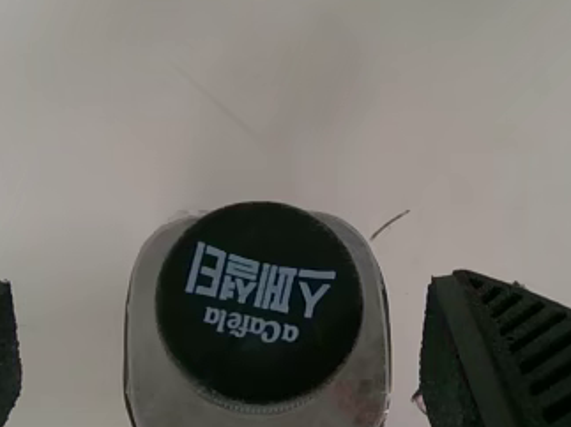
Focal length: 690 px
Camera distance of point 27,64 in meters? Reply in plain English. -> About 0.319 m from the camera.
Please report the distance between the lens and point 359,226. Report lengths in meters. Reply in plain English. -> Roughly 0.304 m from the viewpoint.
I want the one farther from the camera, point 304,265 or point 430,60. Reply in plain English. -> Point 430,60 is further.
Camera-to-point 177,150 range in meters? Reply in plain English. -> Around 0.310 m.
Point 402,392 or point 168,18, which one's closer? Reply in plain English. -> I'd say point 402,392.
